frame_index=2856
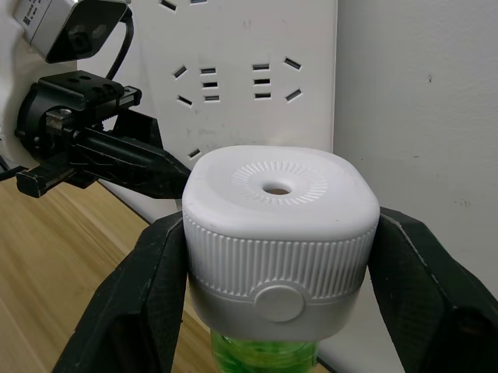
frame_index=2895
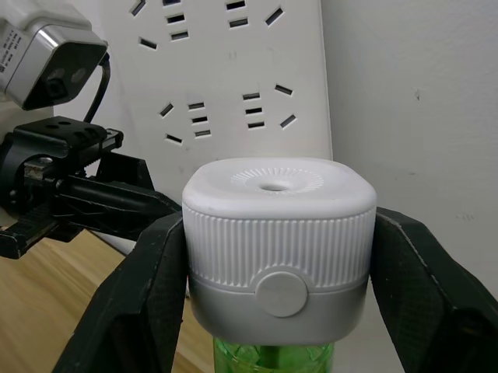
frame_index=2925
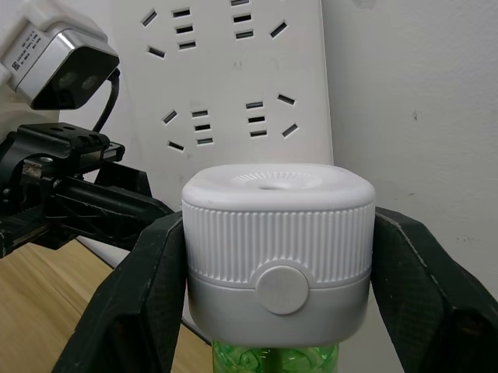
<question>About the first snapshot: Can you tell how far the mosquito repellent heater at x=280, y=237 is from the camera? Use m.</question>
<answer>0.07 m</answer>
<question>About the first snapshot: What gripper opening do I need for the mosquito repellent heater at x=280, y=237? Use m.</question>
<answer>0.05 m</answer>
